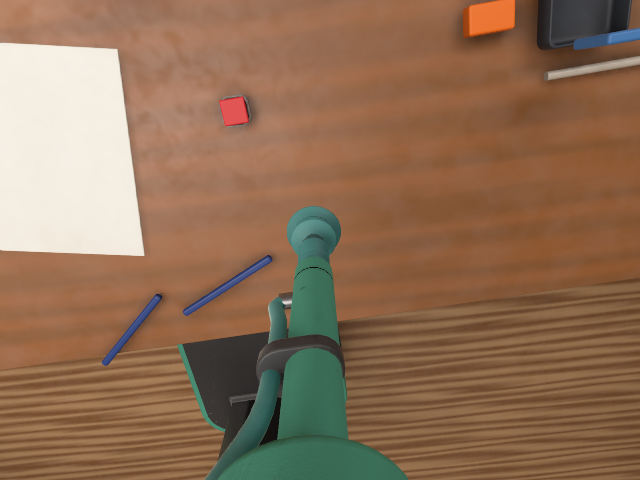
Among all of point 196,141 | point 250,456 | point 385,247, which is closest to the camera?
point 250,456

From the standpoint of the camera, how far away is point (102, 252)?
530mm

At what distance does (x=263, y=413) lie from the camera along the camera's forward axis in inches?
4.09

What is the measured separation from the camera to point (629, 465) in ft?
5.793

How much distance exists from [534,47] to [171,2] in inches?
16.38

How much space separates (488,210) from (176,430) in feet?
5.449

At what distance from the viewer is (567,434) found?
1690mm

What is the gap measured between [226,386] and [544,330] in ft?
3.959

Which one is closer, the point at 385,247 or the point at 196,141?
the point at 196,141

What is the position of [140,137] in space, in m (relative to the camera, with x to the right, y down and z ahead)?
(-0.224, -0.128, 0.477)

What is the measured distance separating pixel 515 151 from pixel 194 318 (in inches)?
19.77

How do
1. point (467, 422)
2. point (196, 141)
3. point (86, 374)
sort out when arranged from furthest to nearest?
point (467, 422) → point (86, 374) → point (196, 141)

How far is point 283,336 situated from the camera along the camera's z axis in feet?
0.448

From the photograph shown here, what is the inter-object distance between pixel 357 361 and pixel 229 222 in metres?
1.165

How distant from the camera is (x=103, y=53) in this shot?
0.439 meters

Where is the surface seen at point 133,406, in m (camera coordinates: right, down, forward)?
(-0.781, 0.697, 1.602)

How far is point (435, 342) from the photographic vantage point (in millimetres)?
1501

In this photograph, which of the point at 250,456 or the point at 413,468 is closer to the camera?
the point at 250,456

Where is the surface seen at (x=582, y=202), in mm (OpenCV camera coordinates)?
(353, -50, 514)

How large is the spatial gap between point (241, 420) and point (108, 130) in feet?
3.198

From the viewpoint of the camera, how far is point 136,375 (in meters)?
1.543

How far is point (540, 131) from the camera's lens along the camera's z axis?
480 millimetres

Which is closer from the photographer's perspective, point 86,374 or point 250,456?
point 250,456
